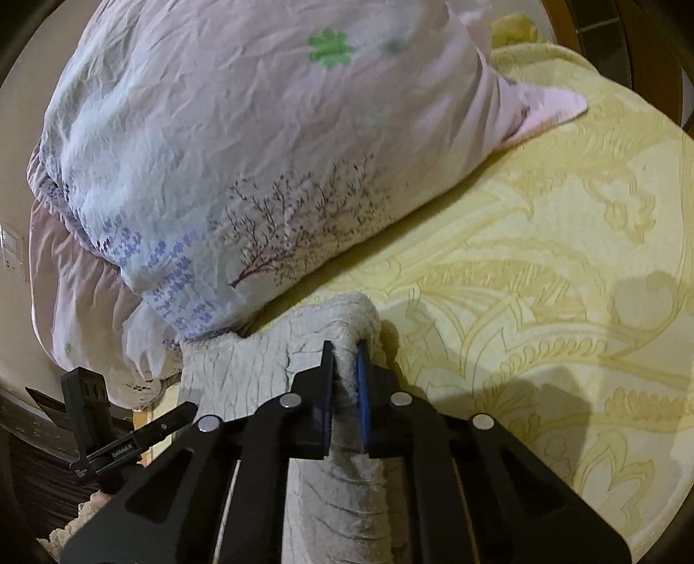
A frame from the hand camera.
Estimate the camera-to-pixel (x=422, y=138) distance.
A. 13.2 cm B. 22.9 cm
A.
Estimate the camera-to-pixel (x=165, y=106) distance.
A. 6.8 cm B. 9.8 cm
B.
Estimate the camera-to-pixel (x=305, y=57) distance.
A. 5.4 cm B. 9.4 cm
B.
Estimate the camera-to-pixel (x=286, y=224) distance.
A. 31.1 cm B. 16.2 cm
B.
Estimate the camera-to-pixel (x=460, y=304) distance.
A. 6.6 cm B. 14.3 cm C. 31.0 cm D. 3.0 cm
B.
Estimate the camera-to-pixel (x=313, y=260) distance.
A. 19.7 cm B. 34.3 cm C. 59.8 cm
A.
